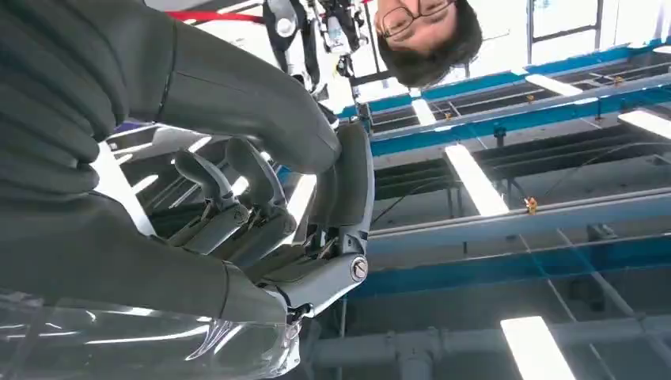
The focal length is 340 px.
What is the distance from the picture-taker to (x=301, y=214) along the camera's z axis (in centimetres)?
336.5

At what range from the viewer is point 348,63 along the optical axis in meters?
4.684

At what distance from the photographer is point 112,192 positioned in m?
3.408
